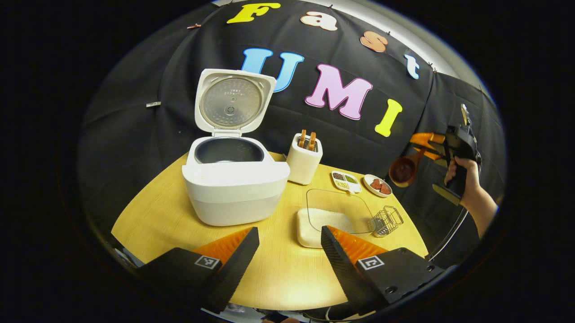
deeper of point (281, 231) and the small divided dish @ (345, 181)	small divided dish @ (345, 181)
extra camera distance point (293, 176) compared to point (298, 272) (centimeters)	31.0
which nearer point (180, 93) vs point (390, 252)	point (390, 252)
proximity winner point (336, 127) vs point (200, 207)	point (200, 207)
